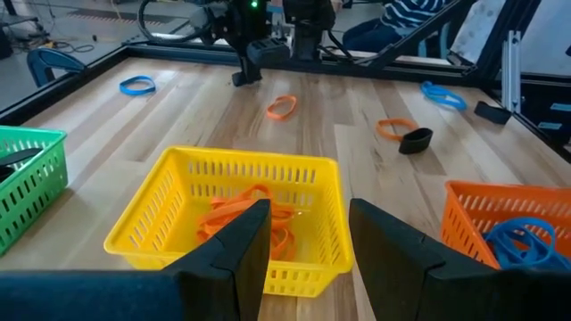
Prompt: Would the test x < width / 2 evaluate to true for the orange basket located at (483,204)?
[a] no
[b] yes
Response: a

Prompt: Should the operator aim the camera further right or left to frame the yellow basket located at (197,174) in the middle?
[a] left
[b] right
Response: a

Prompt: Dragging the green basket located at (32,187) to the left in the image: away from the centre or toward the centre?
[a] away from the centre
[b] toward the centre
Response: a

